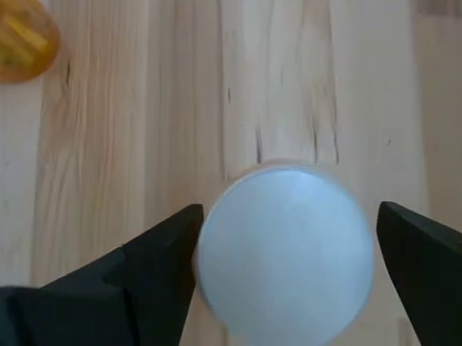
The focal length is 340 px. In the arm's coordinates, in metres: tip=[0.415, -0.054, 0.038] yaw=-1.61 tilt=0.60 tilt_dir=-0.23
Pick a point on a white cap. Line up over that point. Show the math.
White cap: pixel (287, 237)
Going straight down, the gripper lands at: (295, 219)
Error right in the picture: about -0.008 m
Error up in the picture: about -0.006 m
Picture right, in the arm's axes = (cos(yaw), sin(yaw)) = (cos(-1.61), sin(-1.61)) = (-0.039, -0.999)
Picture up, in the arm's axes = (-sin(yaw), cos(yaw)) = (0.999, -0.039)
Move = error right * picture right + error up * picture up = -0.008 * (-0.039, -0.999) + (-0.006) * (0.999, -0.039) = (-0.006, 0.008) m
Goal = tip + move = (0.415, -0.054) + (-0.006, 0.008) = (0.409, -0.046) m
Length of the move = sqrt((-0.006)^2 + 0.008^2) = 0.010 m
Lined up to begin with (within 0.02 m)? 0.010 < 0.02, so yes
